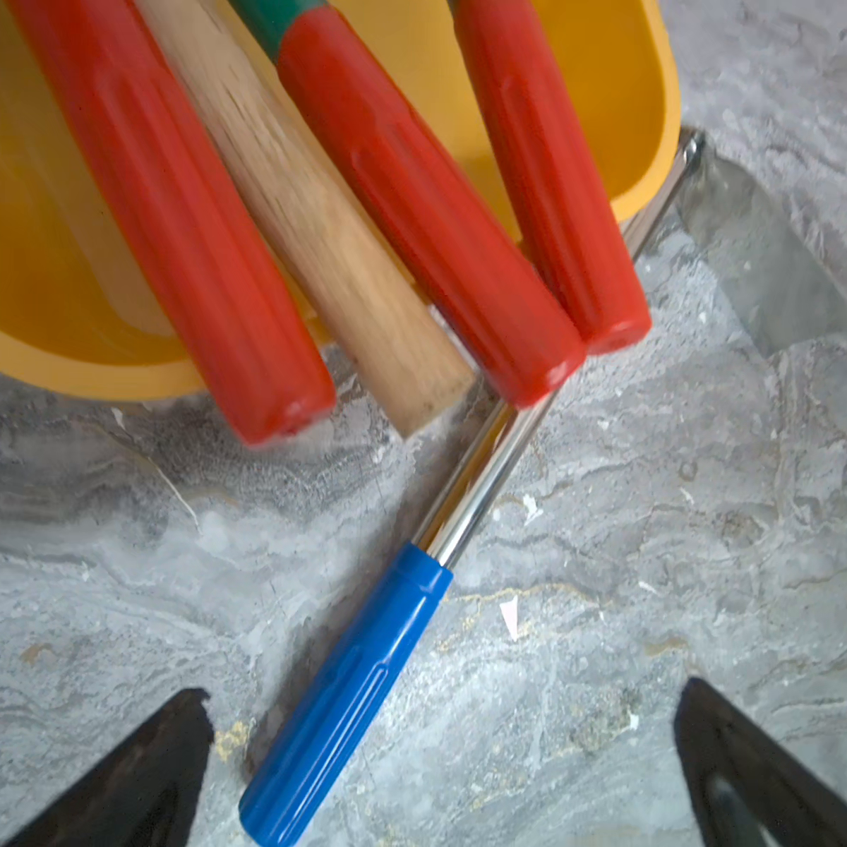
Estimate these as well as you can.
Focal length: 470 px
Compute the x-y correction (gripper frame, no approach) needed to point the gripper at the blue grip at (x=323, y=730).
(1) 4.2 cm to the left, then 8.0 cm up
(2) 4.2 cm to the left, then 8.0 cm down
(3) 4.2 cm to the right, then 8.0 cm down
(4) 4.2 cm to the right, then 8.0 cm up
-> (2)
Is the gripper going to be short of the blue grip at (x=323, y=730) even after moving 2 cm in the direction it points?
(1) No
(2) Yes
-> (2)
